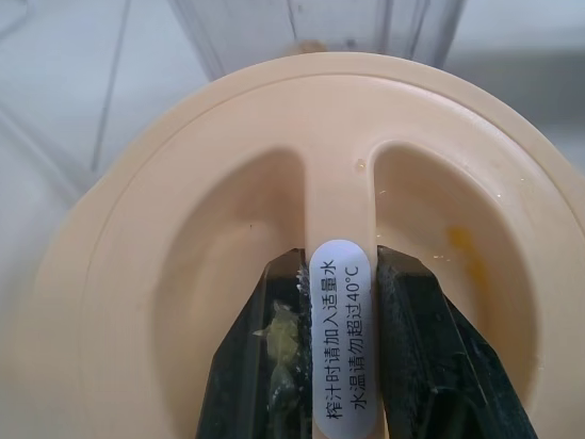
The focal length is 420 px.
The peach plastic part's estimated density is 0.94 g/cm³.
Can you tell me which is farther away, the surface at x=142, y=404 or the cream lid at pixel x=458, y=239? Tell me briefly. Looks like the cream lid at pixel x=458, y=239.
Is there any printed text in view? Yes, there's printed Chinese text in view.
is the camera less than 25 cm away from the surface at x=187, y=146 yes
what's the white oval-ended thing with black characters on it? a label or sticker
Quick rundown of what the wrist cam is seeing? Dark gripper fingers are on either side of the raised bar across a round, peach-coloured plastic lid. The bar has a white label with Chinese text, and there's an orange smear in the recess on the right. The background is a pale, blurry surface with a few darker lines.
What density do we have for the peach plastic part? 0.94 g/cm³
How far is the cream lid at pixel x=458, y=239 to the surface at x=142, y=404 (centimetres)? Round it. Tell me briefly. Estimated: 8 cm.
